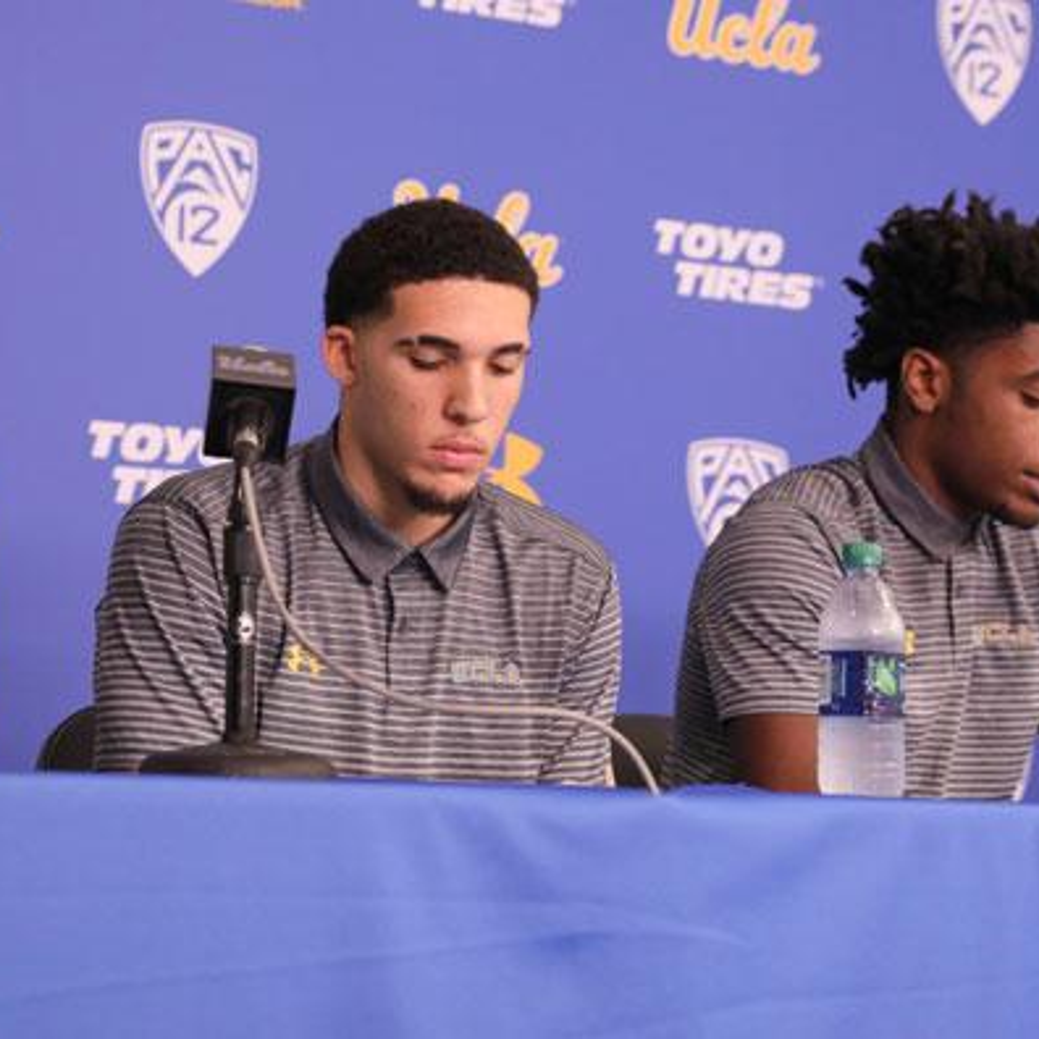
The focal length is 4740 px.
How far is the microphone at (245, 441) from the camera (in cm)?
262.4
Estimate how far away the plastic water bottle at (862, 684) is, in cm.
290.4
